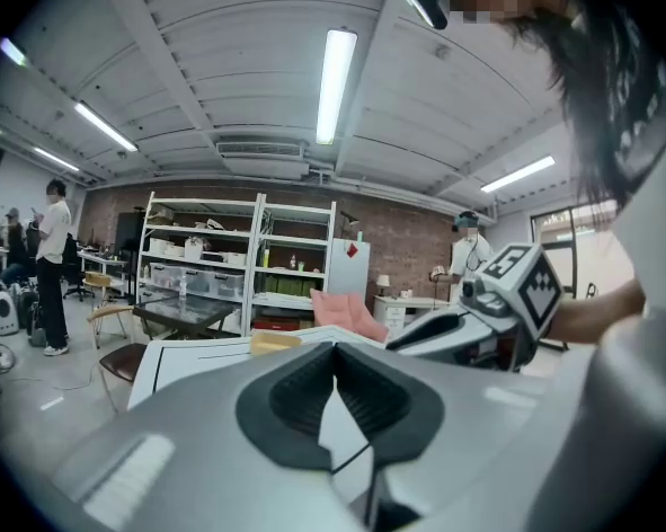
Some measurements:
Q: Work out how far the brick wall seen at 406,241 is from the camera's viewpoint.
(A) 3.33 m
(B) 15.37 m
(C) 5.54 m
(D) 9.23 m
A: A
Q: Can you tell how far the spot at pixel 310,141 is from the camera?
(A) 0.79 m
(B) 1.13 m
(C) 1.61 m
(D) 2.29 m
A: D
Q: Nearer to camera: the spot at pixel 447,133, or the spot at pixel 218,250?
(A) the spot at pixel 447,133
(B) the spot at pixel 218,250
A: A
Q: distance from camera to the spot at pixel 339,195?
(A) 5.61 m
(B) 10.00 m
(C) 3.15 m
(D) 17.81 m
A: C
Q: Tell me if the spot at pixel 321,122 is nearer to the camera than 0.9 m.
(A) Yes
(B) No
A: B
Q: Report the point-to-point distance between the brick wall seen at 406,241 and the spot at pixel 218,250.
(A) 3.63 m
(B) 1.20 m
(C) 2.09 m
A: A
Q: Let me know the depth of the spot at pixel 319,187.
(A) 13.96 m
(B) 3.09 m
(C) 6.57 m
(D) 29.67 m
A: B
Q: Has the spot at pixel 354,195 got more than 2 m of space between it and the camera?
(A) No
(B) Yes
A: B
